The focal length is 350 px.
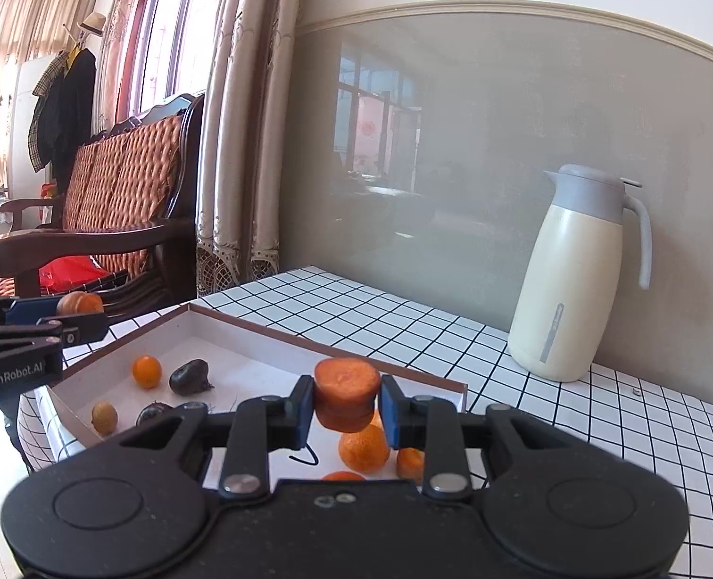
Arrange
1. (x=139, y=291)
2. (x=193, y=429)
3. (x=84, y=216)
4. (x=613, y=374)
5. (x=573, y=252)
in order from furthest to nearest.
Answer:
(x=84, y=216) > (x=139, y=291) > (x=613, y=374) > (x=573, y=252) > (x=193, y=429)

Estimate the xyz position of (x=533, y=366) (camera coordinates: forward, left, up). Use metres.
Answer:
(0.412, -0.233, -0.098)

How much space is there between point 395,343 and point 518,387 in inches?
6.83

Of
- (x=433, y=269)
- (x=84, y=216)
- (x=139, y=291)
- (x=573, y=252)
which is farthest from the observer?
(x=84, y=216)

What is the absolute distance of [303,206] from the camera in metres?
0.75

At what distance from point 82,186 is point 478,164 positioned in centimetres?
182.3

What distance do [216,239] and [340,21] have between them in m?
0.55

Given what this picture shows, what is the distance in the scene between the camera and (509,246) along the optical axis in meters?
0.53

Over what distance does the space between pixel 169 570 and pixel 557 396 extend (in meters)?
0.45

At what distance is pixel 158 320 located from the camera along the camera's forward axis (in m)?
0.35

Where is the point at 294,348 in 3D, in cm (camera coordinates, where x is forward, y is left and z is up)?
(36.1, 6.5, -6.1)

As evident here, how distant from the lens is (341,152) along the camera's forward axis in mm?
673

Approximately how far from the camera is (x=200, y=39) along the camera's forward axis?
106.6 centimetres

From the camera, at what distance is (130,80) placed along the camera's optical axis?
1418mm

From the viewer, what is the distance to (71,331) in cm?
14.7

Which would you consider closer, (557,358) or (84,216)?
(557,358)

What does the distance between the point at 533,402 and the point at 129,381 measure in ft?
1.48

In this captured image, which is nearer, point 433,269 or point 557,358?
point 557,358

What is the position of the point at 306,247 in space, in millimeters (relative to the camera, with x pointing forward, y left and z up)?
(772, 111, 93)

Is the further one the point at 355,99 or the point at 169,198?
the point at 169,198

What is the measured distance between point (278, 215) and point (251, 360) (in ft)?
1.43

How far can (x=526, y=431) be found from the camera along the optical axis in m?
0.08

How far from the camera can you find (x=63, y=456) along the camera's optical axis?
0.20m
